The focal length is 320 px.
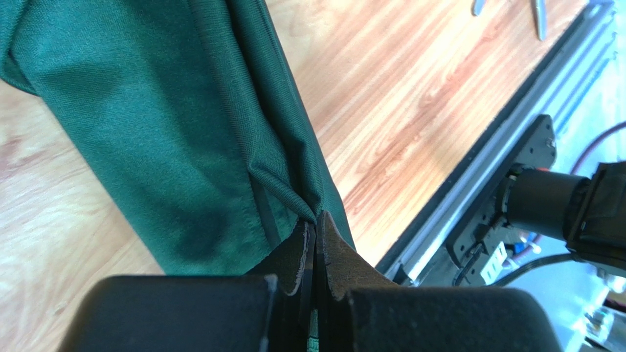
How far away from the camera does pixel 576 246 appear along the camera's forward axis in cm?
25.8

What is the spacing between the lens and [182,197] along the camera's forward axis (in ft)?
0.518

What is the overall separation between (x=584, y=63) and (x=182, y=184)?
1.613 ft

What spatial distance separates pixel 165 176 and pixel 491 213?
0.998ft

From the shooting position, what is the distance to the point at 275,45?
0.141 m

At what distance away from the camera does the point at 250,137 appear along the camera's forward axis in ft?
0.449

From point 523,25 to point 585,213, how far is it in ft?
0.613

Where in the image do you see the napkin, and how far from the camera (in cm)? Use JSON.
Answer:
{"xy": [169, 124], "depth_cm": 14.9}

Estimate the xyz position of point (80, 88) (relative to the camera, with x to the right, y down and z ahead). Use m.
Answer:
(-0.096, -0.036, 0.126)

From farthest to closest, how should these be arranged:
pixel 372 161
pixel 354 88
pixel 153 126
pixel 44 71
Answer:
1. pixel 372 161
2. pixel 354 88
3. pixel 153 126
4. pixel 44 71

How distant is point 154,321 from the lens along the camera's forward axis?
30 millimetres

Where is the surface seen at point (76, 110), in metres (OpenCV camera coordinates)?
(-0.097, -0.028, 0.127)

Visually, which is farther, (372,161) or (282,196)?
(372,161)

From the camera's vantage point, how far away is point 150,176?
148 millimetres

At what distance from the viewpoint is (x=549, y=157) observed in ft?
1.219

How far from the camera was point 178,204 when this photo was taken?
158mm

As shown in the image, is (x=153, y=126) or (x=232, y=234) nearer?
(x=153, y=126)

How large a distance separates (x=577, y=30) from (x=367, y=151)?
34.6 cm
